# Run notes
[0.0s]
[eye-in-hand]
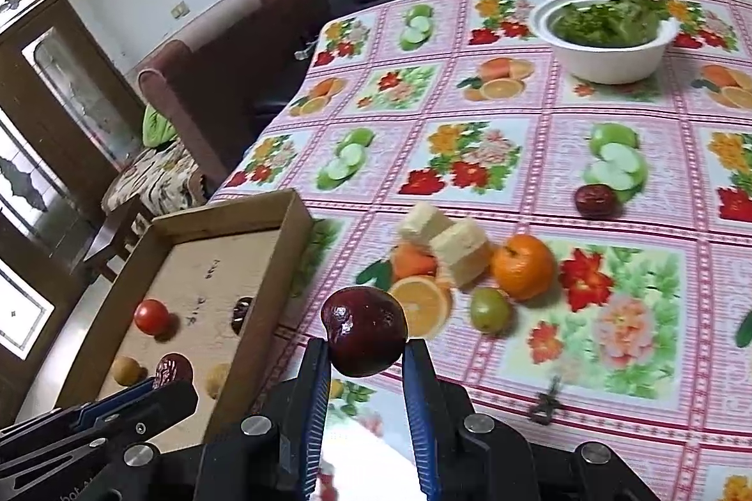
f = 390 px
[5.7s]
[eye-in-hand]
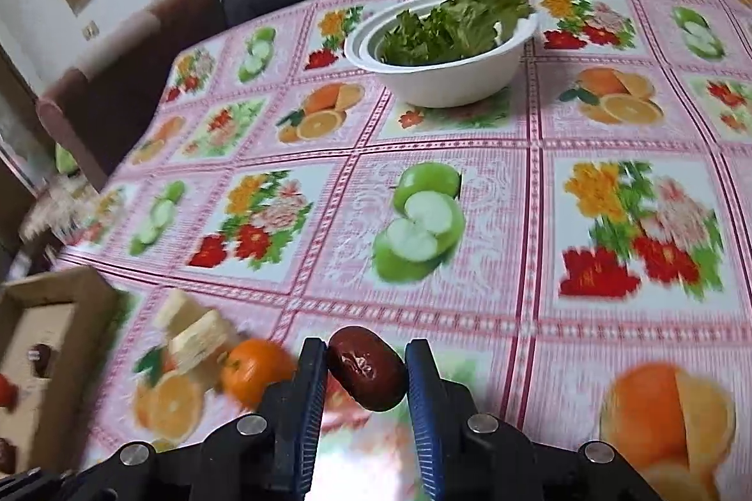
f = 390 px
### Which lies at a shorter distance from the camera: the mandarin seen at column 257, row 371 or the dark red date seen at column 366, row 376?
Going with the dark red date.

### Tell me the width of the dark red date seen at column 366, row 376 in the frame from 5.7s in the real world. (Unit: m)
I'd put it at 0.020 m.

